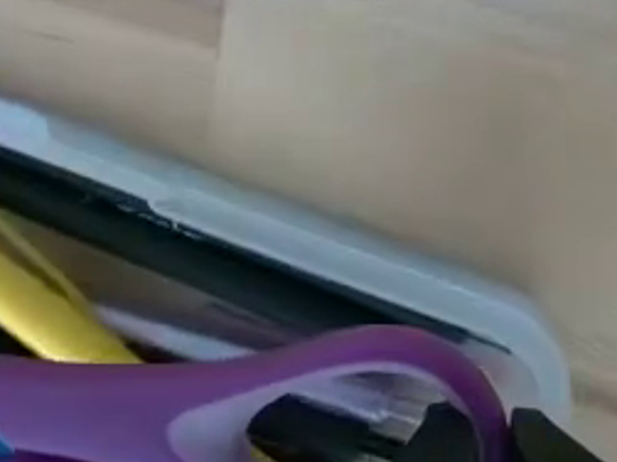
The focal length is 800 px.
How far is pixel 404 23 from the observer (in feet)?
0.467

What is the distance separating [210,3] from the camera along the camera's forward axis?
0.154 meters

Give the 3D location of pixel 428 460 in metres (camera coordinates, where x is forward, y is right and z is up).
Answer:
(0.084, 0.013, -0.025)

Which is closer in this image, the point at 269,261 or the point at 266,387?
the point at 266,387

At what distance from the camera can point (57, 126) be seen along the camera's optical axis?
165 millimetres

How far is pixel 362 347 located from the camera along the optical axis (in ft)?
0.308

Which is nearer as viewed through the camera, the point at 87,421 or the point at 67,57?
the point at 87,421

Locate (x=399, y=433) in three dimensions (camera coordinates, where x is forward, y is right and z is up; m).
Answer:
(0.155, 0.018, -0.040)

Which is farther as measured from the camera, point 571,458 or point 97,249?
point 97,249

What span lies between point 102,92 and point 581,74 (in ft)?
0.302

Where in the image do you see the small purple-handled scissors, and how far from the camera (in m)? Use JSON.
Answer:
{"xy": [175, 431], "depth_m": 0.098}

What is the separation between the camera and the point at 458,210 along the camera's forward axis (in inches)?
5.79

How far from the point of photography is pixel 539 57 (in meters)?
0.135

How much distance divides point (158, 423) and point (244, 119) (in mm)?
74

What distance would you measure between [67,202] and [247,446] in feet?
0.241

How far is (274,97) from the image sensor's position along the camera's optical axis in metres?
0.154

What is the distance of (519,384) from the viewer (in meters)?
0.148

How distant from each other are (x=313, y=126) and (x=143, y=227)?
37mm
